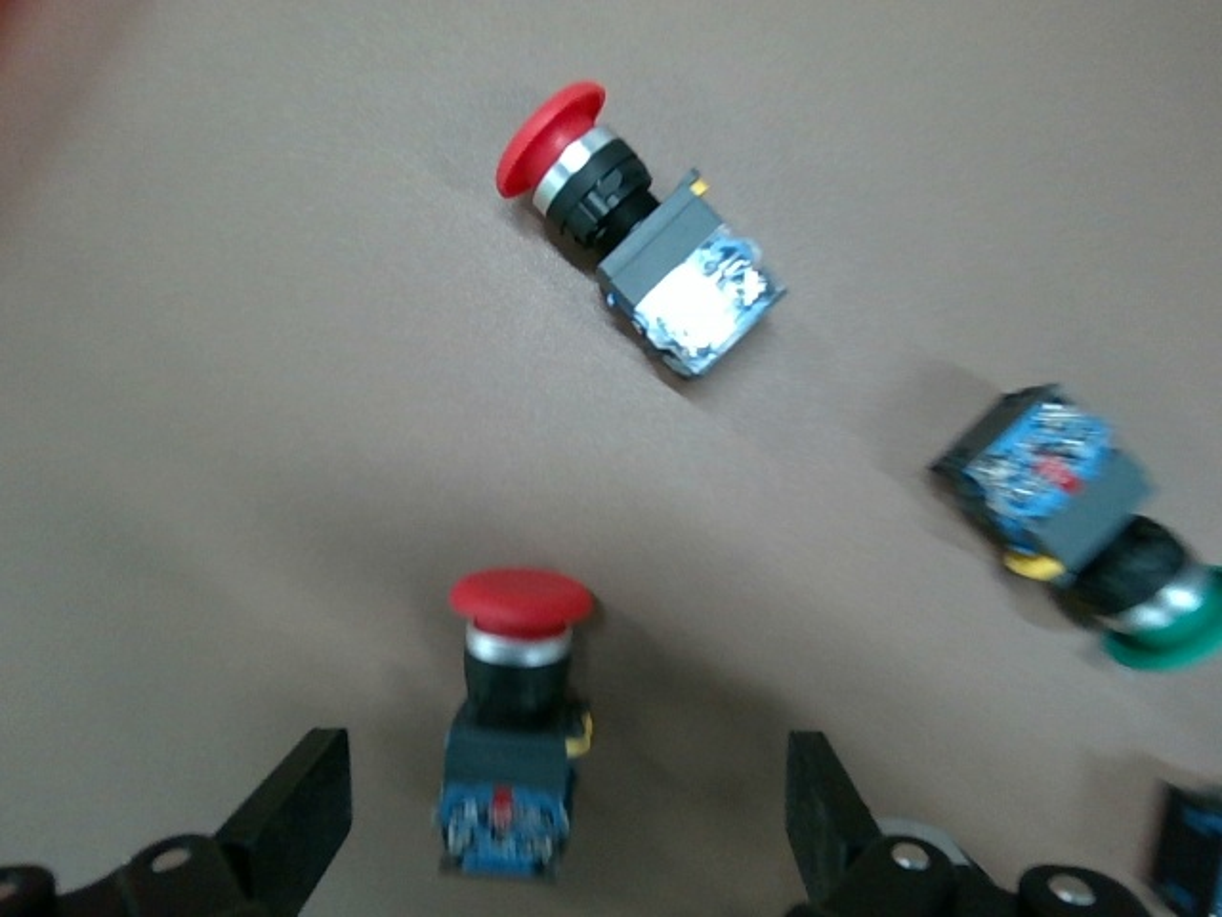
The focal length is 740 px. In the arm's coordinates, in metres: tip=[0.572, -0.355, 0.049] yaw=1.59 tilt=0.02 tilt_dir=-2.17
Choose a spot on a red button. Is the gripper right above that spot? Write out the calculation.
Red button: at (514, 738)
Going straight down, the gripper lands at: (586, 660)
Error right in the image ≈ -0.018 m
Error up in the image ≈ -0.012 m
Image right, in the arm's axes = (cos(yaw), sin(yaw)) = (cos(1.59), sin(1.59)) = (-0.019, 1.000)
Image up, in the arm's axes = (-sin(yaw), cos(yaw)) = (-1.000, -0.019)
Move = error right * image right + error up * image up = -0.018 * (-0.019, 1.000) + (-0.012) * (-1.000, -0.019) = (0.012, -0.018) m
Goal = tip + move = (0.572, -0.355) + (0.012, -0.018) = (0.584, -0.373) m
Length of the move = sqrt(0.012^2 + (-0.018)^2) = 0.022 m
Lined up (within 0.02 m)? 0.022 >= 0.02, so no
